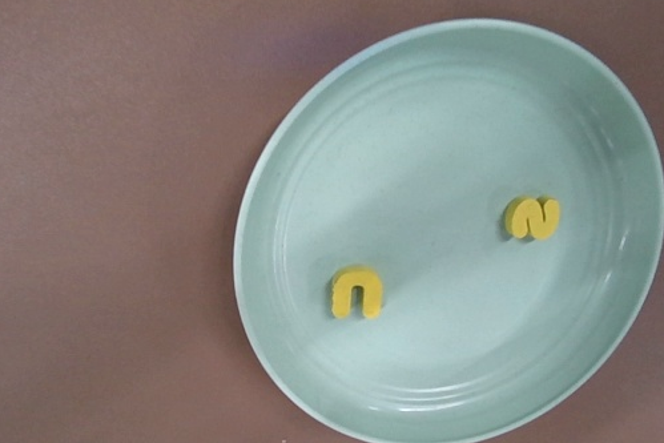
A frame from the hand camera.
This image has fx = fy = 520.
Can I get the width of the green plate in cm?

19.6

